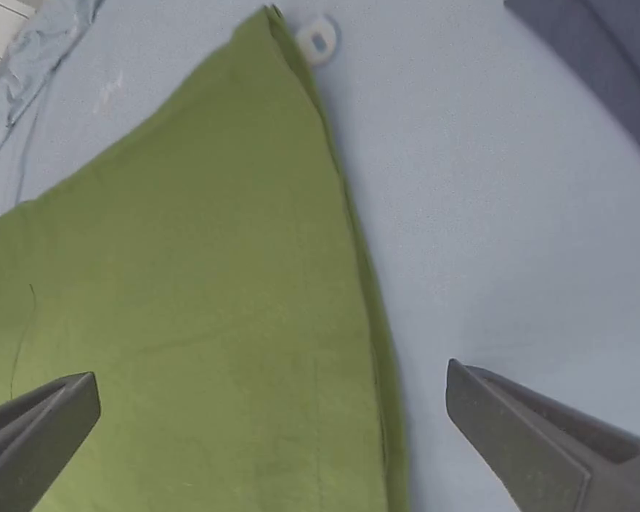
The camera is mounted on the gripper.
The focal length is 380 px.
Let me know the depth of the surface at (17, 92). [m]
Roughly 0.582 metres.
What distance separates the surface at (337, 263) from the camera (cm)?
Roughly 12.9 centimetres.
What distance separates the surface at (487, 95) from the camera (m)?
Roughly 0.110 metres.
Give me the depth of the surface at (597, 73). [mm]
Roughly 90 millimetres.
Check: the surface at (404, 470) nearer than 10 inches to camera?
Yep.
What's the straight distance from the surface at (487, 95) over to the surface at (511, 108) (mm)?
Roughly 9 millimetres.
